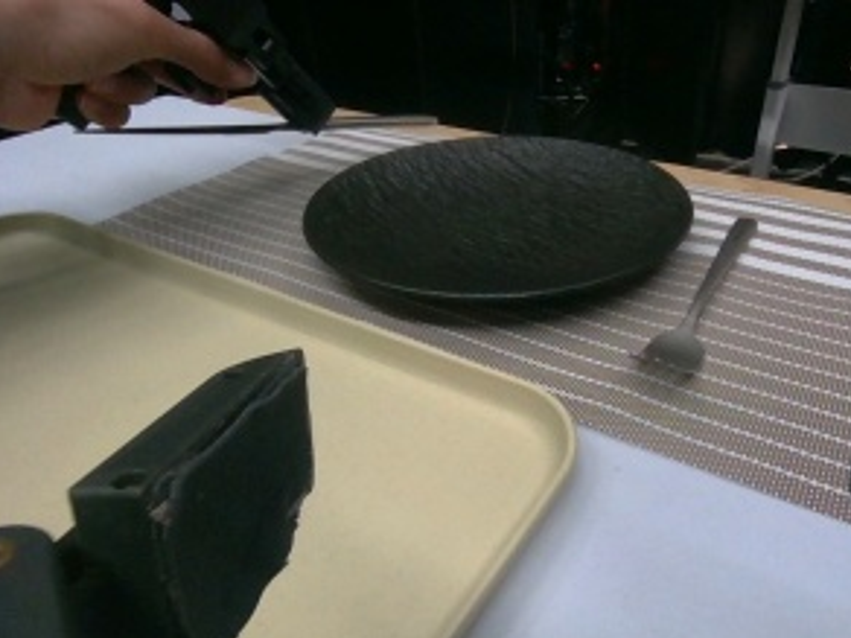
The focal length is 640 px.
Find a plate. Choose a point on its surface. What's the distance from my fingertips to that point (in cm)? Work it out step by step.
Where the fingertips would meet: pixel (567, 385), depth: about 11.2 cm
Plate: pixel (508, 217), depth: about 36.3 cm
Forward = object depth - fingertip depth = 36.3 - 11.2 = 25.1 cm
Right of the fingertips: about -1.4 cm
Down from the fingertips: about -8.2 cm
Total distance = sqrt(forward^2 + right^2 + down^2) = sqrt(25.1^2 + (-1.4)^2 + (-8.2)^2) = 26.4 cm
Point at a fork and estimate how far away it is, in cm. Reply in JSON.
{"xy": [674, 353], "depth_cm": 26.7}
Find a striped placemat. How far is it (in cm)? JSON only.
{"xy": [826, 301], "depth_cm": 30.0}
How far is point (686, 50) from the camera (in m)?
1.670
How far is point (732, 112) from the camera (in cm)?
183.0
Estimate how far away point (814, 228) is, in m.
0.364
